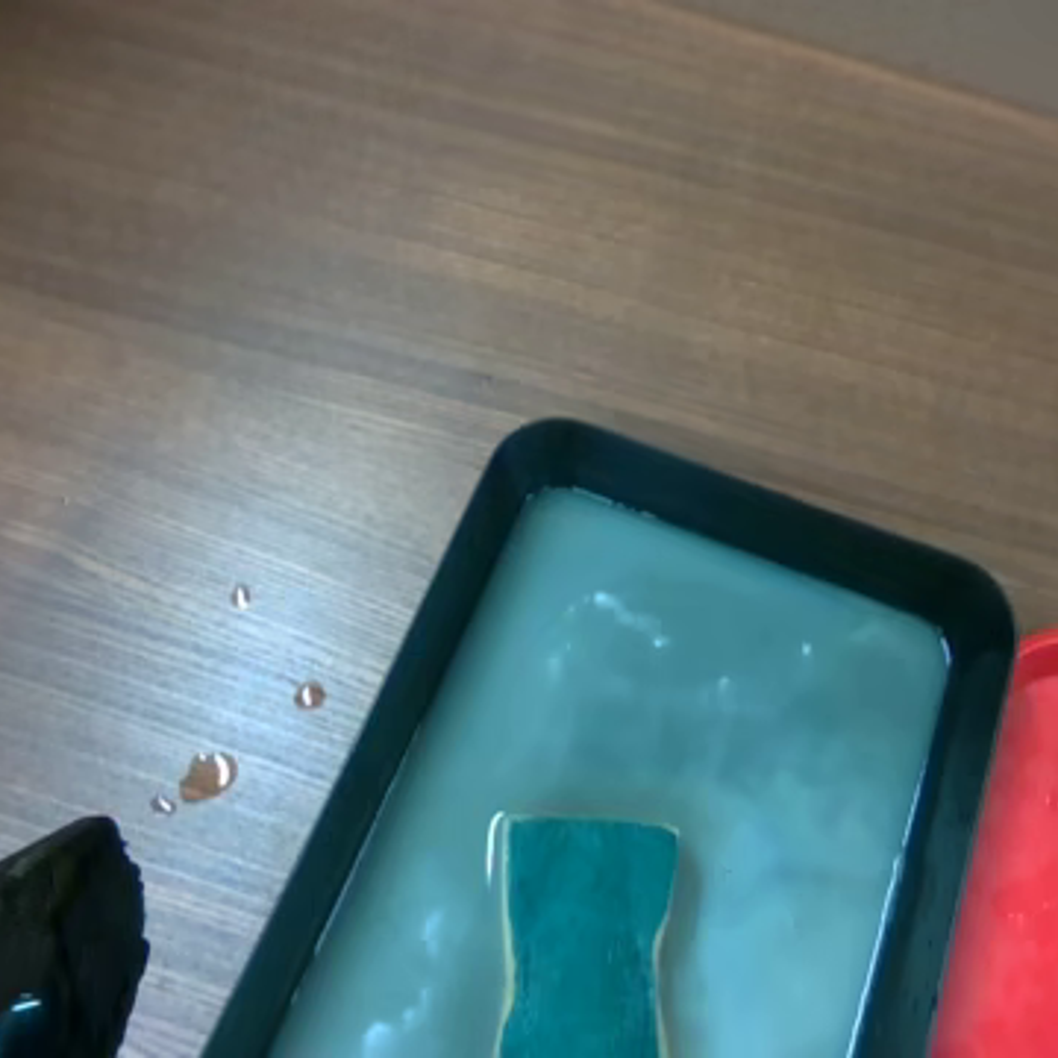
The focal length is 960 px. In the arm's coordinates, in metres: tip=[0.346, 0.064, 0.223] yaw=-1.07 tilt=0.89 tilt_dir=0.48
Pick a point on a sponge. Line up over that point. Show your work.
Sponge: at (592, 868)
Where the gripper would land: (587, 935)
Error right in the picture ~ 0.000 m
Error up in the picture ~ 0.019 m
Picture right, in the arm's axes = (cos(yaw), sin(yaw)) = (cos(-1.07), sin(-1.07)) = (0.480, -0.877)
Picture up, in the arm's axes = (-sin(yaw), cos(yaw)) = (0.877, 0.480)
Move = error right * picture right + error up * picture up = 0.000 * (0.480, -0.877) + 0.019 * (0.877, 0.480) = (0.017, 0.009) m
Goal = tip + move = (0.346, 0.064) + (0.017, 0.009) = (0.363, 0.073) m
Distance to move = sqrt(0.017**2 + 0.009**2) = 0.019 m
Lined up to begin with (within 0.02 m)? 0.019 < 0.02, so yes
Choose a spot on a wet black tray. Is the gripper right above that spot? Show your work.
Wet black tray: at (559, 454)
Where the gripper would land: (587, 935)
Error right in the picture ~ -0.014 m
Error up in the picture ~ 0.165 m
Picture right, in the arm's axes = (cos(yaw), sin(yaw)) = (cos(-1.07), sin(-1.07)) = (0.480, -0.877)
Picture up, in the arm's axes = (-sin(yaw), cos(yaw)) = (0.877, 0.480)
Move = error right * picture right + error up * picture up = -0.014 * (0.480, -0.877) + 0.165 * (0.877, 0.480) = (0.138, 0.091) m
Goal = tip + move = (0.346, 0.064) + (0.138, 0.091) = (0.484, 0.155) m
Distance to move = sqrt(0.138**2 + 0.091**2) = 0.165 m
Lined up (within 0.02 m)? 0.165 >= 0.02, so no
